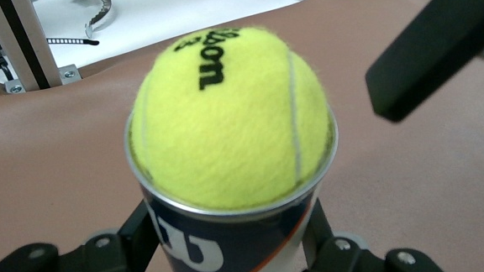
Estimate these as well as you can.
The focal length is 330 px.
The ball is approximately 5.8 centimetres in width.
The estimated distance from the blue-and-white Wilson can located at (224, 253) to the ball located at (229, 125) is 4.7 centimetres.
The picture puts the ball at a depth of 8.4 centimetres.
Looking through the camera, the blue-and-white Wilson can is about 10.3 centimetres away.
